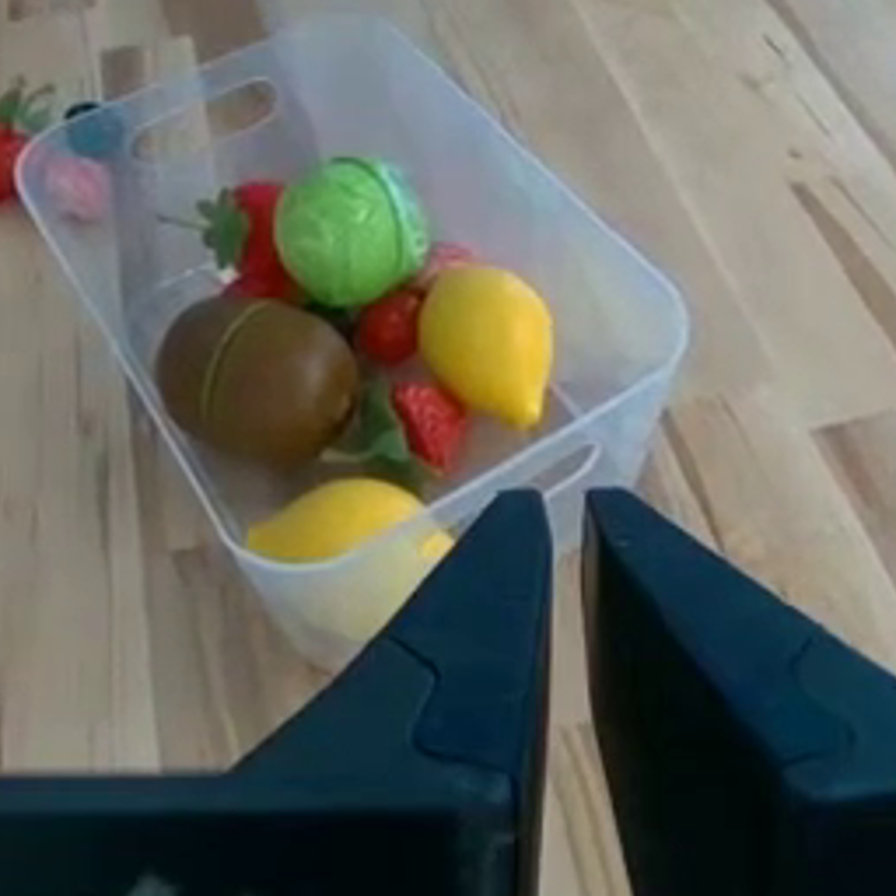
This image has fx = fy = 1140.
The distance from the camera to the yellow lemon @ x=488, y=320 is 32.9 cm.
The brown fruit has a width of 6.5 cm.
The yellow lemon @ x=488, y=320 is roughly 3.9 cm across.
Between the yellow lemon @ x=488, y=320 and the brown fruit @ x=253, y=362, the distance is 7.7 cm.
